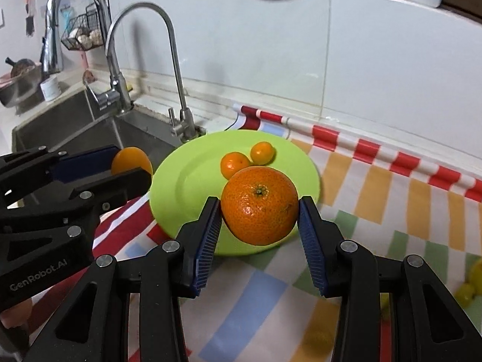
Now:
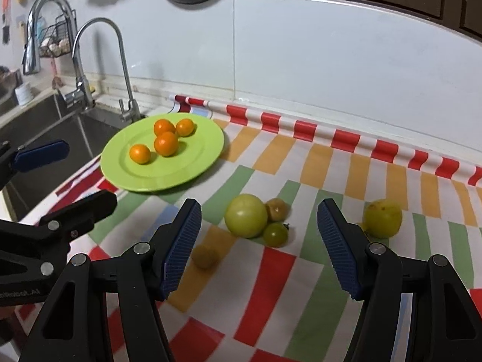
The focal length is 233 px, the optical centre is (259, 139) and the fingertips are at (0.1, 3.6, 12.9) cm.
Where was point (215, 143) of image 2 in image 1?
[305, 178]
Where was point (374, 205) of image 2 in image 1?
out of view
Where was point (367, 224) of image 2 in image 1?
[475, 284]
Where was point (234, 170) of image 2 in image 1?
[334, 217]
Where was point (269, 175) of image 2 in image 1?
[374, 225]
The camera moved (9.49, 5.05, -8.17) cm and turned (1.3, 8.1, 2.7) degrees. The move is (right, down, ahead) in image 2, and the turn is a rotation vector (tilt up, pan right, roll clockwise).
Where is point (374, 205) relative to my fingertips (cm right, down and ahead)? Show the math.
In image 1: out of view, so can't triangulate
Estimated depth ≈ 23.7 cm
Right of the camera ≈ 13.3 cm
Down from the camera ≈ 7.6 cm
Offset = (right, down, depth) - fingertips = (13.3, 7.6, 23.7) - (0.1, 3.6, 12.9) = (13.2, 4.0, 10.8) cm
Between the fingers? no
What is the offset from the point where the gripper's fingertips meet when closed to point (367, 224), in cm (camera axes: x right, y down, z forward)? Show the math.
In image 1: (475, 284)
Lens distortion: too large to triangulate
Estimated depth ≈ 23.6 cm
Right of the camera ≈ 12.5 cm
Down from the camera ≈ 9.8 cm
Offset = (right, down, depth) - fingertips = (12.5, 9.8, 23.6) - (0.1, 3.6, 12.9) = (12.4, 6.2, 10.7) cm
Between the fingers? no
